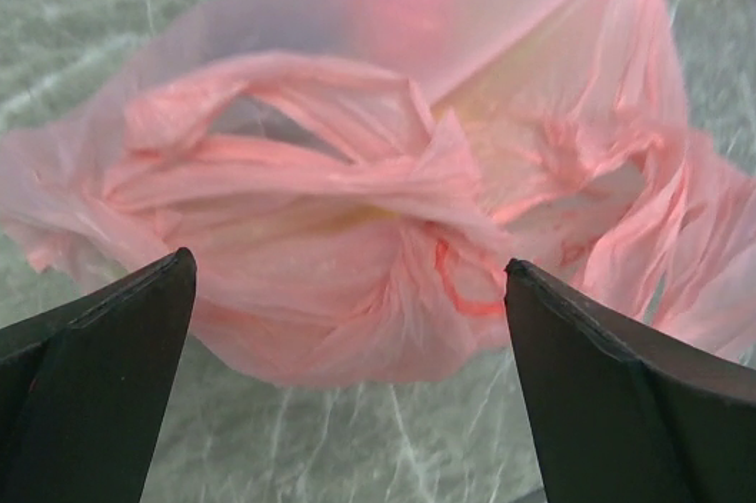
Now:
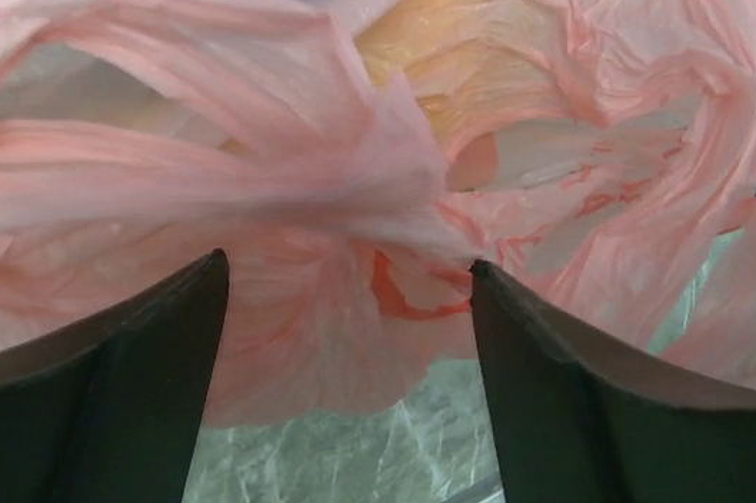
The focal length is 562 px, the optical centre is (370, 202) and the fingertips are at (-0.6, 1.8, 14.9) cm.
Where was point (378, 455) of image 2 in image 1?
[386, 485]
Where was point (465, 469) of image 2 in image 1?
out of view
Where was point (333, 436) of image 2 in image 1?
[352, 463]
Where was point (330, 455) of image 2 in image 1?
[349, 479]
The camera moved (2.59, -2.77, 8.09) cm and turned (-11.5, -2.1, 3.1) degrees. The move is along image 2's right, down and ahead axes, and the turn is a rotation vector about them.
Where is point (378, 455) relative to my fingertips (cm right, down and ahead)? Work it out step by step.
Same point in image 1: (386, 485)
Lens distortion: small
Without the rotation = (386, 485) rotated by (11.5, 2.1, -3.1) degrees = (416, 354)
Shift in y = 354 - 455 = -101 px
Pixels from centre = 354 - 202 = 152 px
Depth = (focal length × move down - pixels from centre × move ahead) / shift = (562 × (-2.77) - 152 × 8.09) / (-101) = (-1556.74 - 1229.68) / (-101) = -2786.42 / (-101) = 27.6 cm
Right of the camera = (x - centre x) × depth / focal length = (378 - 370) × 27.6 / 562 = 0.4 cm
Down from the camera = (y - centre y) × depth / focal length = (455 - 202) × 27.6 / 562 = 12.4 cm
From the fingertips = (right, down, depth) - fingertips = (0.4, 12.4, 27.6) - (-0.6, 1.8, 14.9) = (1.0, 10.6, 12.7) cm
Between the fingers? no
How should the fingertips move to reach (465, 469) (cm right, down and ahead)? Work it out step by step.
Same point in image 1: out of view, so can't triangulate
Estimated depth ≈ 30.3 cm
Right of the camera ≈ 5.1 cm
Down from the camera ≈ 14.6 cm
From the fingertips = (right, down, depth) - fingertips = (5.1, 14.6, 30.3) - (-0.6, 1.8, 14.9) = (5.7, 12.8, 15.4) cm
Between the fingers? no
